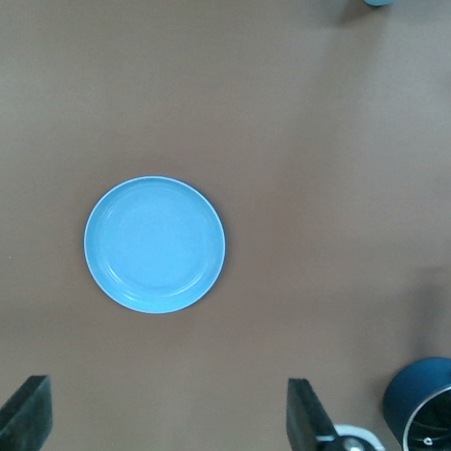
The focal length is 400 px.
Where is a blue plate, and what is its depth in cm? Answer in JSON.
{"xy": [153, 235], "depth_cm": 58.2}
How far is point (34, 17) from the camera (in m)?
0.528
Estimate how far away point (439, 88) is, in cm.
53.8
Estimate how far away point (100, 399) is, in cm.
64.8
